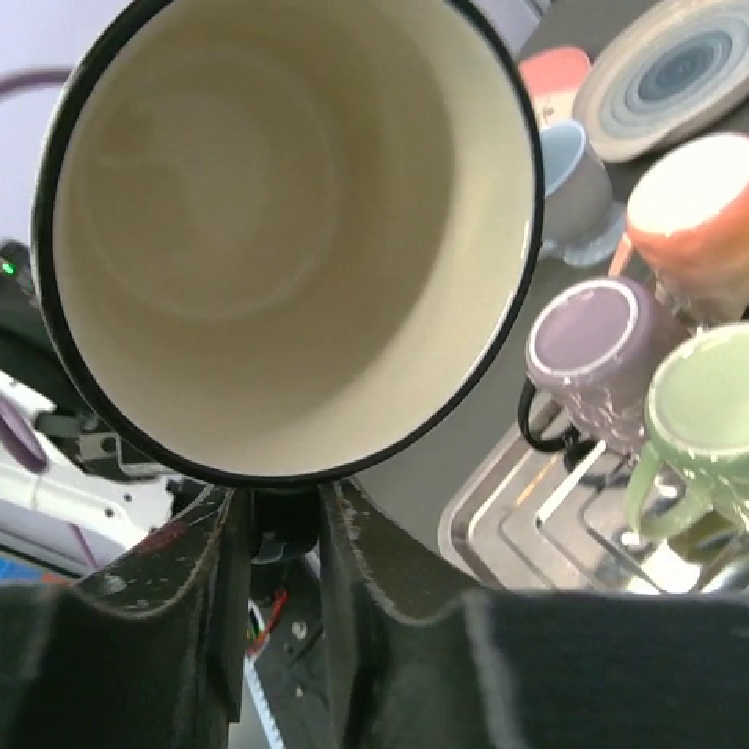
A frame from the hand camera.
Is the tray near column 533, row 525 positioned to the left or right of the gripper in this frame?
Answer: right
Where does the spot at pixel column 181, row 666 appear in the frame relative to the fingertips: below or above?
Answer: below
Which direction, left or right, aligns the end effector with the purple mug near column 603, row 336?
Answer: right
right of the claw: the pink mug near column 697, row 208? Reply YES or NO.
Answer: YES
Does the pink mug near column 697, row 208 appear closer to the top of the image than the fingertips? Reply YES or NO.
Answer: YES
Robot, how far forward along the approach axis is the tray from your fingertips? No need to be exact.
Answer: 120 millimeters
